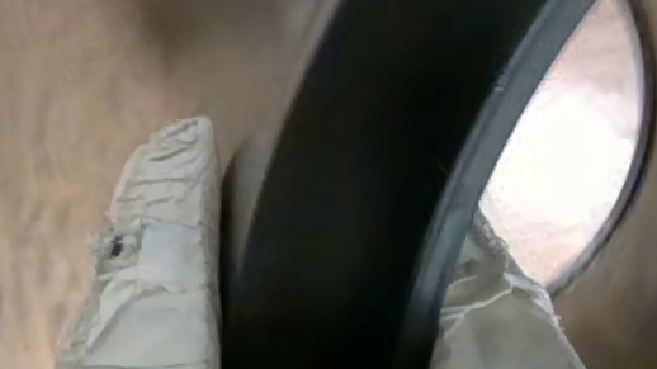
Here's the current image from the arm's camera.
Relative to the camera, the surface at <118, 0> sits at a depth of 18.8 in.
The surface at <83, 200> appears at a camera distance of 19.2 in.
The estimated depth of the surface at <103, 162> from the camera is 19.1 in.
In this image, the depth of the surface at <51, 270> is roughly 19.1 in.
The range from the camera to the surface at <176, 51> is 19.0 in.
